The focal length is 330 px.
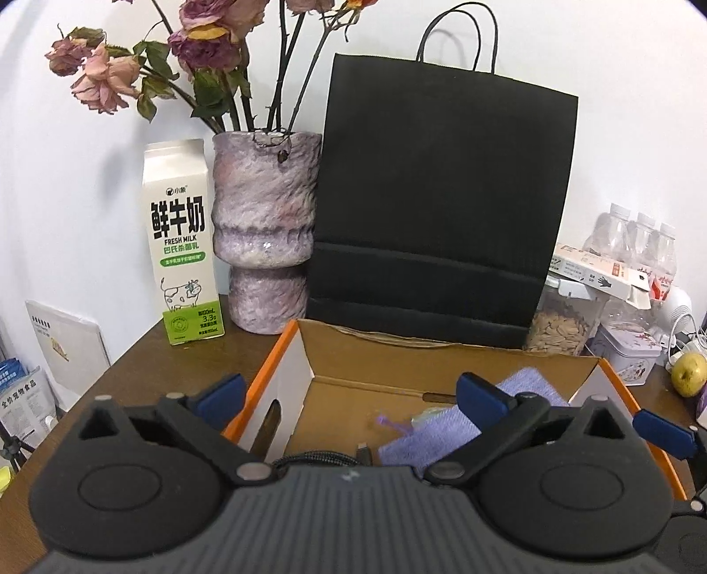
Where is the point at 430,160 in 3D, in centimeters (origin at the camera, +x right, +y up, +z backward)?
(7.6, 12.9, -29.3)

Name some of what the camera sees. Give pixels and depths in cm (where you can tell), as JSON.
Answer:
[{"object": "tall black paper bag", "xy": [442, 199], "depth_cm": 30.7}, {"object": "black braided cable coil", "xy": [318, 459]}]

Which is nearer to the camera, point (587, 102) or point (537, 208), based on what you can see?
point (537, 208)

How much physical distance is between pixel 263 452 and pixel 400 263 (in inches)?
8.86

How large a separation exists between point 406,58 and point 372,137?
0.543ft

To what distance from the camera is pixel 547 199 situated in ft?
0.914

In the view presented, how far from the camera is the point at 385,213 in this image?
1.054 ft

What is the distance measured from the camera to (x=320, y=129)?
0.403 metres

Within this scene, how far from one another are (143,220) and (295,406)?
1.459 feet

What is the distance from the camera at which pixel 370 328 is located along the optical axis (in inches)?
14.72

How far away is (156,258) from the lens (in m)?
0.311

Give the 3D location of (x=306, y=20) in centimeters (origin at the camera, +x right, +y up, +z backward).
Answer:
(-6.0, 37.0, -32.7)

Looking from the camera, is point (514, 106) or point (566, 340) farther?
point (566, 340)

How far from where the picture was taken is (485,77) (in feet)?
0.813

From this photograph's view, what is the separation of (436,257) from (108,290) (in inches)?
25.82

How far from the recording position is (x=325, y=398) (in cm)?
31.1

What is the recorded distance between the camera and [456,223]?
314 mm

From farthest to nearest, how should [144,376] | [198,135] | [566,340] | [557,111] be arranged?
1. [198,135]
2. [566,340]
3. [144,376]
4. [557,111]
